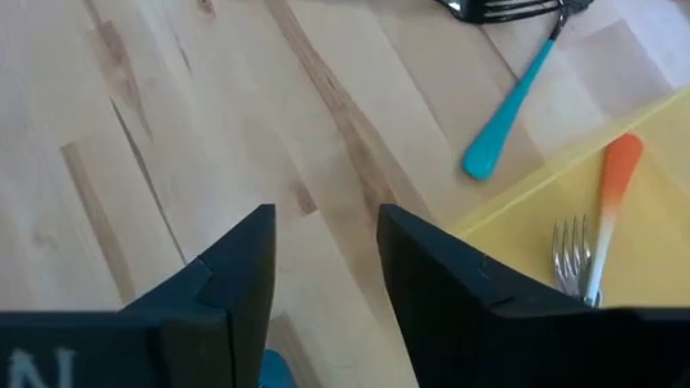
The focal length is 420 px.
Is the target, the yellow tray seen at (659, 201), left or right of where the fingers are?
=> right
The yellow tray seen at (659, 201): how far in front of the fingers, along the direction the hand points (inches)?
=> 4.6in
